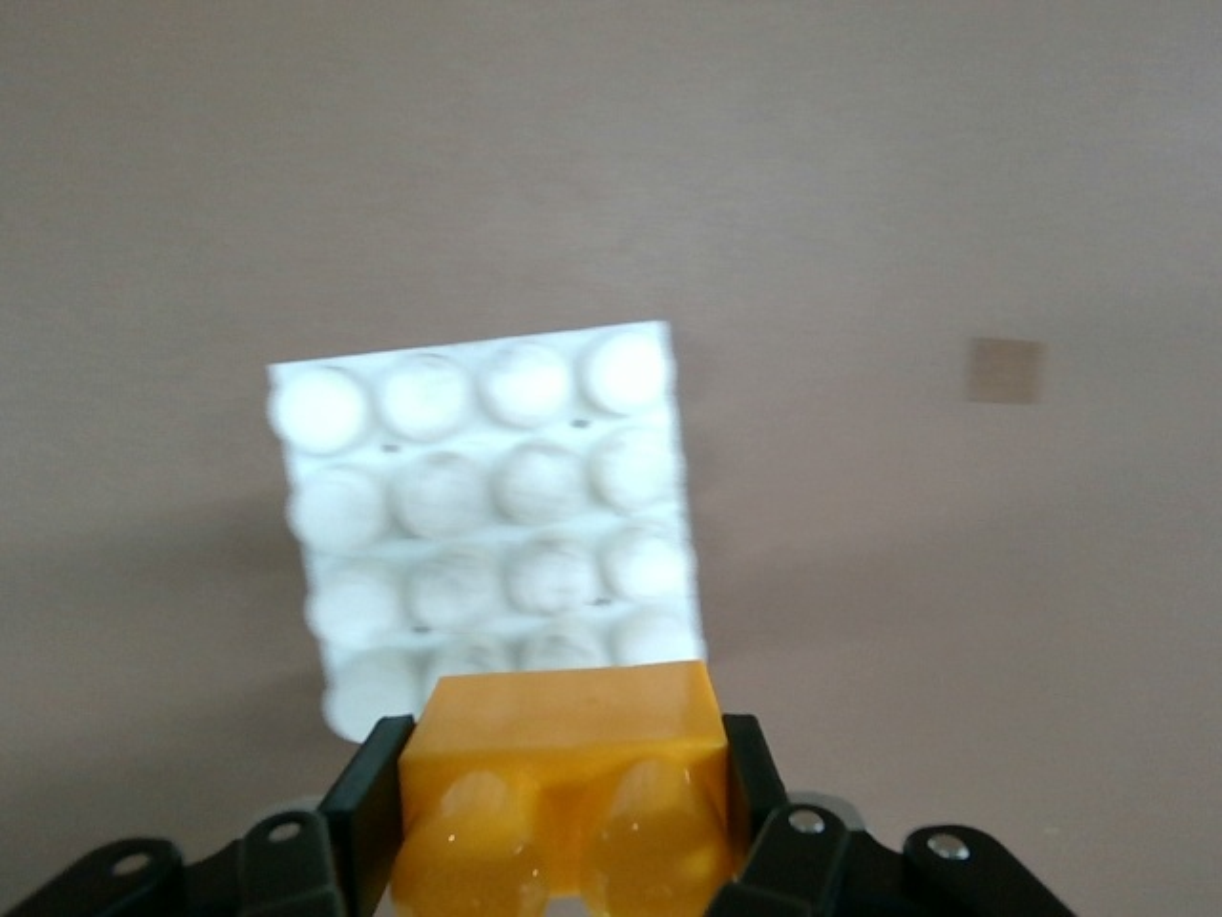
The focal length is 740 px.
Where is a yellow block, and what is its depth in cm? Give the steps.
Pixel: (554, 784)
Endpoints: (401, 789), (724, 789)
Size in pixels = 724 - 401 = 323 px
True size ≈ 6.0 cm
Depth = focal length × true size / size in pixels = 740 × 6.0 / 323 = 13.7 cm
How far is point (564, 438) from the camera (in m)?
0.248
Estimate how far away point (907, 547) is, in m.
0.281
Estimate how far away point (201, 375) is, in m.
0.239
